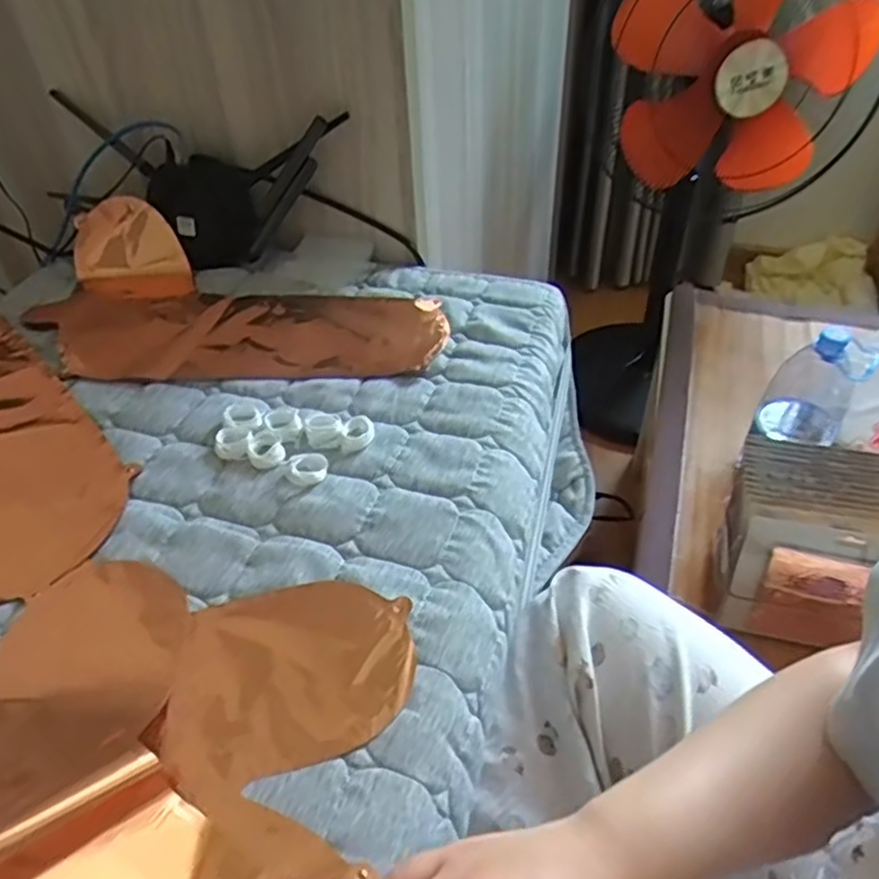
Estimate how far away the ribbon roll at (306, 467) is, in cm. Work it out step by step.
Endpoints: (285, 468), (327, 468)
True size ≈ 3.2 cm
Apparent size = 327 − 285 = 42 px
Focal length ≈ 700 px
Distance from the camera = focal length × true size / apparent size = 700 × 3.2 / 42 = 53.3 cm
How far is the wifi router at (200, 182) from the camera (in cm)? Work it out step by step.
Endpoints: (50, 94), (348, 115)
True size ≈ 31.5 cm
Apparent size = √((348 − 50)² + (115 − 94)²) = 299 px
Distance from the camera = focal length × true size / apparent size = 700 × 31.5 / 299 = 73.7 cm
